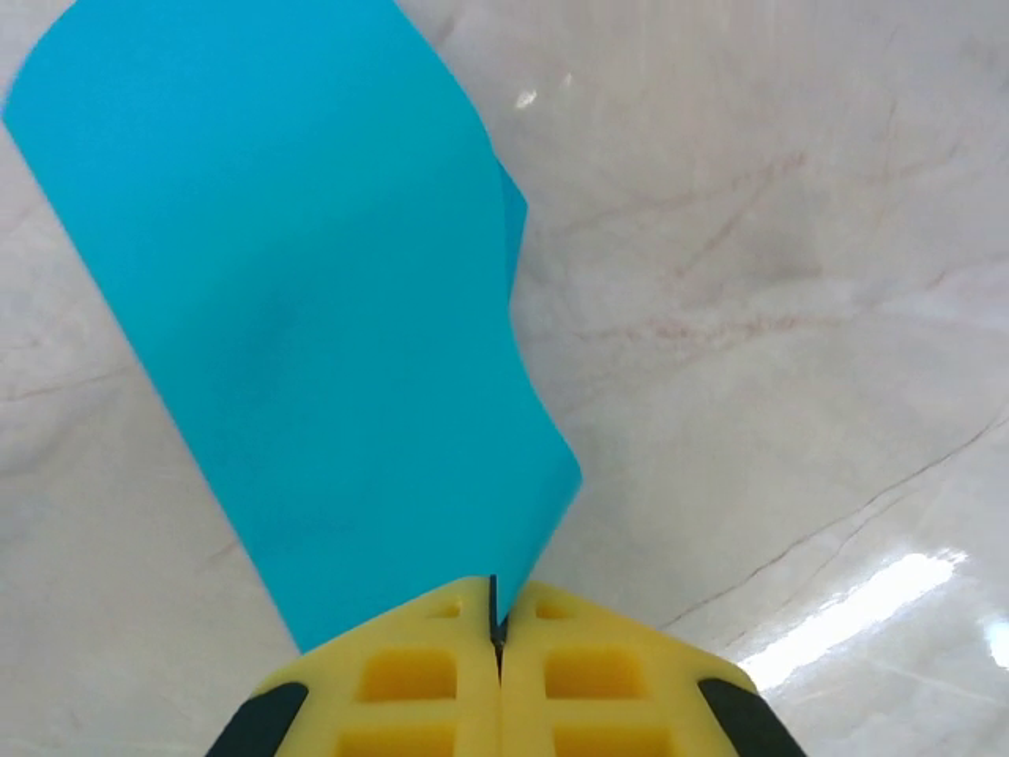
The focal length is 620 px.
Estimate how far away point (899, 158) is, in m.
0.136
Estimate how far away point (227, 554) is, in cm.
13.8
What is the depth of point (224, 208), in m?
0.142
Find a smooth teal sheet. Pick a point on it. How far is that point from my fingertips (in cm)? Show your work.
Where the fingertips would meet: at (500, 614), depth ≈ 9.3 cm
Smooth teal sheet: at (271, 177), depth ≈ 14.2 cm
Ahead = object depth - fingertip depth = 14.2 - 9.3 = 4.9 cm
Right of the fingertips ≈ -5.2 cm
Down from the fingertips ≈ -8.2 cm
Total distance = sqrt(ahead^2 + right^2 + down^2) = sqrt(4.9^2 + (-5.2)^2 + (-8.2)^2) = 10.9 cm
